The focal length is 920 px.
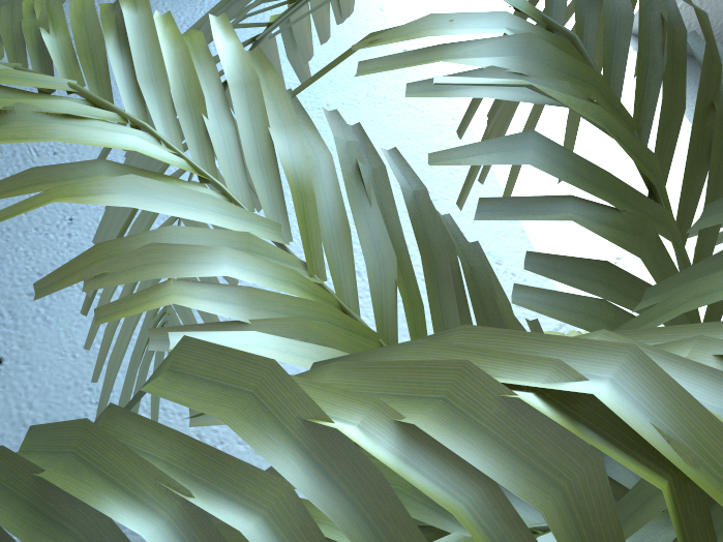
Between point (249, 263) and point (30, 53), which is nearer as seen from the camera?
point (249, 263)

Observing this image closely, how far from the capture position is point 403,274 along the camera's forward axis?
0.35m

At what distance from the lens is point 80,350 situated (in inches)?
38.0

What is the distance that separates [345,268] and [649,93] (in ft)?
0.45

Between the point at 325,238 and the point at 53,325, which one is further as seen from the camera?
the point at 53,325

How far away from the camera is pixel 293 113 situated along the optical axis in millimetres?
356

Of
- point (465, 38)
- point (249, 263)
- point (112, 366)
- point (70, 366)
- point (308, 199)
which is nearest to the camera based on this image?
point (249, 263)

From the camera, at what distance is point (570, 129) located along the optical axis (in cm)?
50

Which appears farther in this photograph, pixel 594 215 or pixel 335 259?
pixel 335 259

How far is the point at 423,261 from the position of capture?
1.17 feet

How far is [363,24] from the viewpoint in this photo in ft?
5.15

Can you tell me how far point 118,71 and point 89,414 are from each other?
2.04ft

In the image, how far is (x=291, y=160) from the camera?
0.35m

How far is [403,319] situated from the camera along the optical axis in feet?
3.64

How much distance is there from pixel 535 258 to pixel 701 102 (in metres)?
0.10

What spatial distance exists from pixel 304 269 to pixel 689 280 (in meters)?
0.14

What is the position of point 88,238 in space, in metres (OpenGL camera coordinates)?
(-0.33, 0.04, -1.08)

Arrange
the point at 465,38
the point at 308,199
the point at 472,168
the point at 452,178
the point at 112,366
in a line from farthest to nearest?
the point at 465,38, the point at 452,178, the point at 112,366, the point at 472,168, the point at 308,199

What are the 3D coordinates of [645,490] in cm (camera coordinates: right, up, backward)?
(6, -5, -21)

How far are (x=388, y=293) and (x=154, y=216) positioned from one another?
0.36m

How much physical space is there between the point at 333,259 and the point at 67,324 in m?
0.71

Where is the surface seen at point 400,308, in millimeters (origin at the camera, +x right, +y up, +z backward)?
(47, -46, -1122)

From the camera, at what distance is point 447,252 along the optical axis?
0.36 meters
